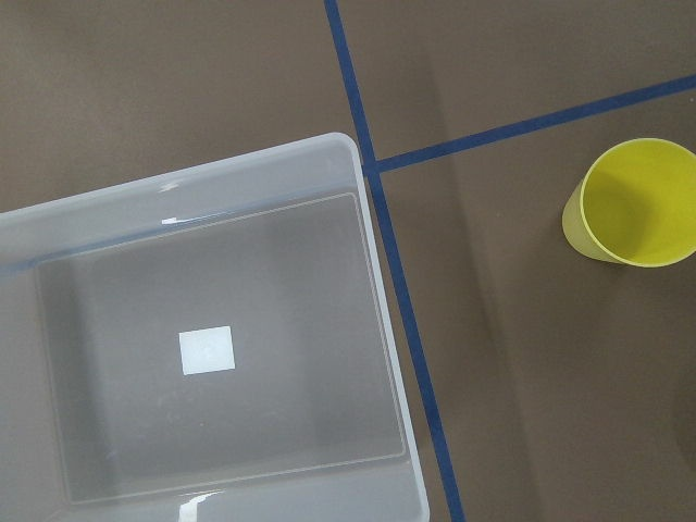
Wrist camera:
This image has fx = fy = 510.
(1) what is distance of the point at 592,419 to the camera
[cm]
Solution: 37.0cm.
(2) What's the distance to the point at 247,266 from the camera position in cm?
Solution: It's 41.1cm away.
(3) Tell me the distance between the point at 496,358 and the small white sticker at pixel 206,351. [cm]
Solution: My estimate is 23.0cm.
